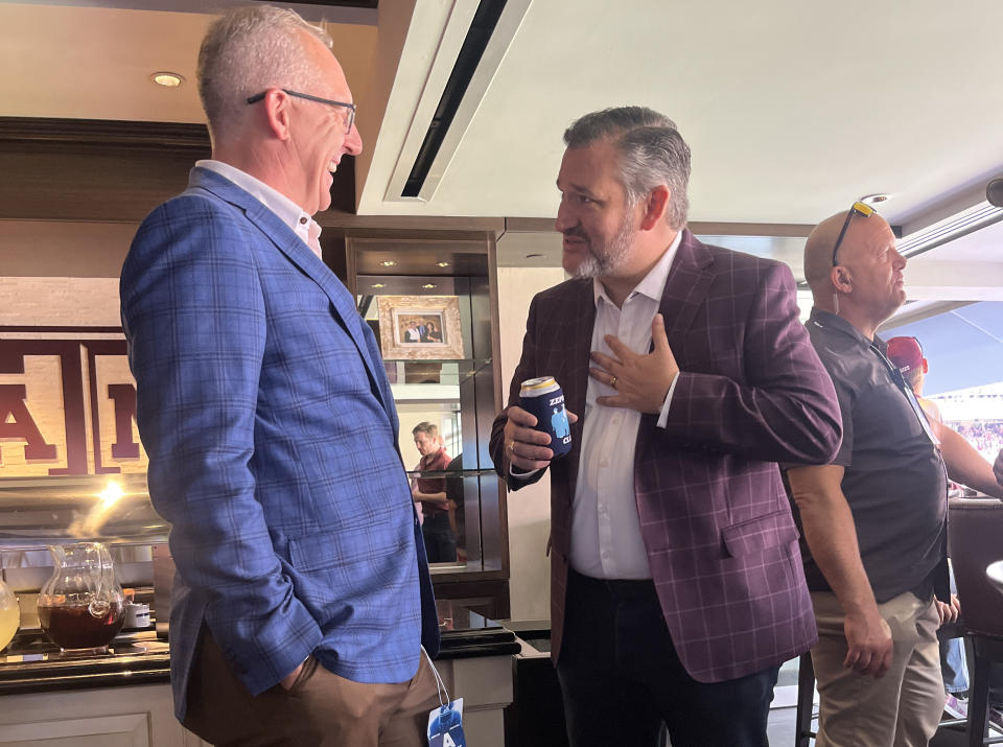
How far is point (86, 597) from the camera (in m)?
1.560
